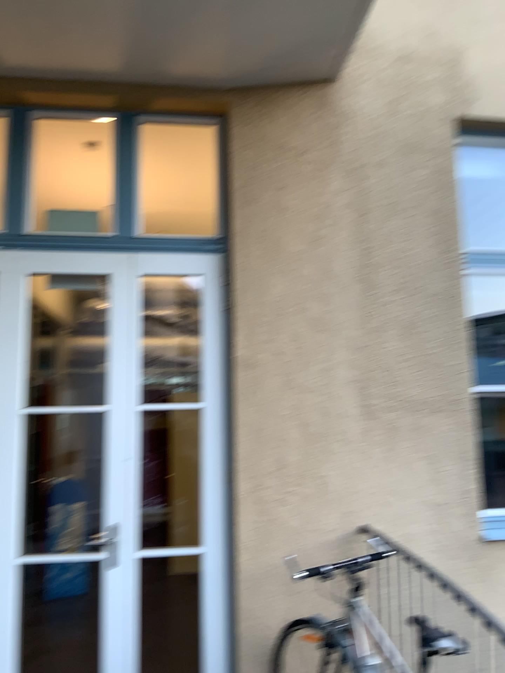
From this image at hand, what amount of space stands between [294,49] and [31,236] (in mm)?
1799

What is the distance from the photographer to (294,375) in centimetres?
310

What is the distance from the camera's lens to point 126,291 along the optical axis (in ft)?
10.5

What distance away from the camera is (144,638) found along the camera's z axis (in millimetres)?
3877

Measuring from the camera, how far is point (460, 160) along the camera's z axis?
11.1ft

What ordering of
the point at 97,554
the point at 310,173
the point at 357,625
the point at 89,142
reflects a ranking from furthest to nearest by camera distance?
the point at 89,142
the point at 310,173
the point at 97,554
the point at 357,625

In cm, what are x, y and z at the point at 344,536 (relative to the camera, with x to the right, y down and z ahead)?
(50, 111, 301)

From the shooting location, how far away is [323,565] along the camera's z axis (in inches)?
117

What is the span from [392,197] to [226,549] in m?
2.23

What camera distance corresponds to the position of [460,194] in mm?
3373

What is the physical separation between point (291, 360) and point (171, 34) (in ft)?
5.88

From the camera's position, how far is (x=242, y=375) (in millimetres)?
3131

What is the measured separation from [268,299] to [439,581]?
1787 mm

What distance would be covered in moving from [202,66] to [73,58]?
27.1 inches

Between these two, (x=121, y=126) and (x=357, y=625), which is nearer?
(x=357, y=625)

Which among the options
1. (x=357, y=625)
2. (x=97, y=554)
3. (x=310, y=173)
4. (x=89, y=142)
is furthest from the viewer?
(x=89, y=142)

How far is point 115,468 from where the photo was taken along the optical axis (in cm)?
310

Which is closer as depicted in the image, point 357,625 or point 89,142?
point 357,625

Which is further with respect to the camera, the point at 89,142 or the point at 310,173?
the point at 89,142

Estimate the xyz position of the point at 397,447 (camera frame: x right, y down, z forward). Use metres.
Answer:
(0.81, 0.65, 3.10)

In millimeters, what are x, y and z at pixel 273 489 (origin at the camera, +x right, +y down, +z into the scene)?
(119, 859, 3010)

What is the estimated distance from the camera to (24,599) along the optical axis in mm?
4836

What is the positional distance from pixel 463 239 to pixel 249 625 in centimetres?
250
